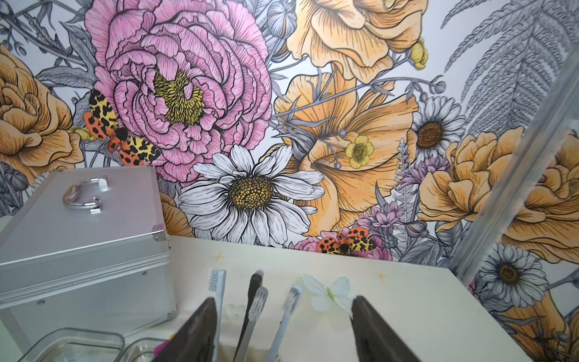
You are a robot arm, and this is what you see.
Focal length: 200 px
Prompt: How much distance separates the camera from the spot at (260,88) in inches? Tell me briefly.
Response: The spot at (260,88) has a depth from the camera of 15.2 inches.

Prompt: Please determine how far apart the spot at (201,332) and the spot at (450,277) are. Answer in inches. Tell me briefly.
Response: The Euclidean distance from the spot at (201,332) to the spot at (450,277) measures 25.0 inches.

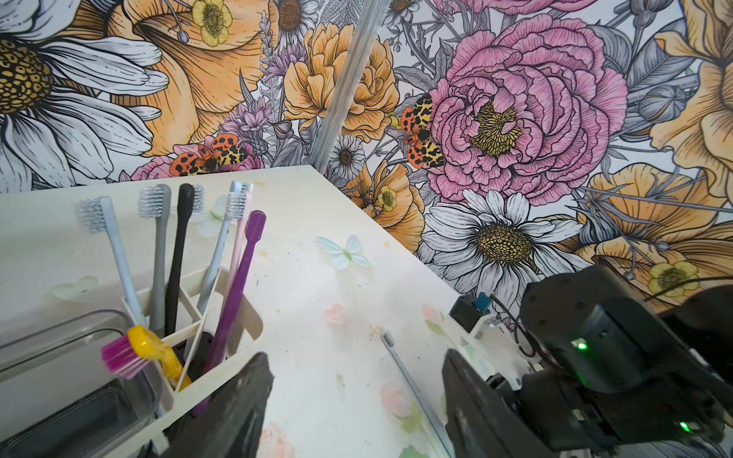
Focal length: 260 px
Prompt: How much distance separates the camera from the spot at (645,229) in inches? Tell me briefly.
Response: The spot at (645,229) has a depth from the camera of 17.5 inches.

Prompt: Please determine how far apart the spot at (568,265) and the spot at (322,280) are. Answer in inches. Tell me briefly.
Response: The Euclidean distance from the spot at (568,265) to the spot at (322,280) measures 19.3 inches.

